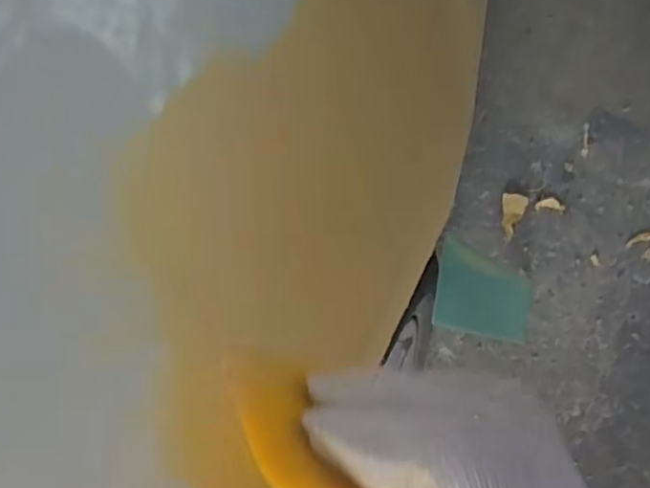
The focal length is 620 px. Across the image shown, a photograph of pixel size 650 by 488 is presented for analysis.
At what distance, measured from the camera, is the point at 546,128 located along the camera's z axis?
3.088ft

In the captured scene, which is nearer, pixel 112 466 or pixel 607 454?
pixel 112 466

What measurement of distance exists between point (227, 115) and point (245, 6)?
35 mm

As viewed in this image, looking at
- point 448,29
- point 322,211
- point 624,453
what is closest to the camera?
point 322,211

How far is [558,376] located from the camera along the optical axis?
0.87 m

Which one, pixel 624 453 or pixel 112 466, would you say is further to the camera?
pixel 624 453

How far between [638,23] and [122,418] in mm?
995

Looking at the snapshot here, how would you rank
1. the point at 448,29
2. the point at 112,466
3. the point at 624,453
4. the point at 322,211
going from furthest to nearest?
the point at 624,453 → the point at 448,29 → the point at 322,211 → the point at 112,466

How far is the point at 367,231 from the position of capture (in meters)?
0.30

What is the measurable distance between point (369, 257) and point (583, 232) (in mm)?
713

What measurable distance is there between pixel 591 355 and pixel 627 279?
12.9 centimetres

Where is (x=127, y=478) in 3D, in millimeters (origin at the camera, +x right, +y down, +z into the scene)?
(-59, 74, 200)

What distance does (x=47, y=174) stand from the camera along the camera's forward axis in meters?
0.20

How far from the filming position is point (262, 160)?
251 millimetres

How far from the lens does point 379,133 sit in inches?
12.46

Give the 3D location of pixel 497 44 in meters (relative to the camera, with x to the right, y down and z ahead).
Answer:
(0.271, -0.299, 0.977)

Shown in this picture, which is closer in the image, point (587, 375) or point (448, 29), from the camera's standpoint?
point (448, 29)

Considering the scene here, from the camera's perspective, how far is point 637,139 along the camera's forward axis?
0.91 meters

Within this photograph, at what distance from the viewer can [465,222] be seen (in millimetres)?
959

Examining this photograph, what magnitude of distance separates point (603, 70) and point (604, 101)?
4.9 centimetres

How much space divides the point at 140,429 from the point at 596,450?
821mm

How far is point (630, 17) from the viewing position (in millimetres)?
943

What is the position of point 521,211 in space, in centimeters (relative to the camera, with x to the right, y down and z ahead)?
(30.3, -4.9, 93.0)
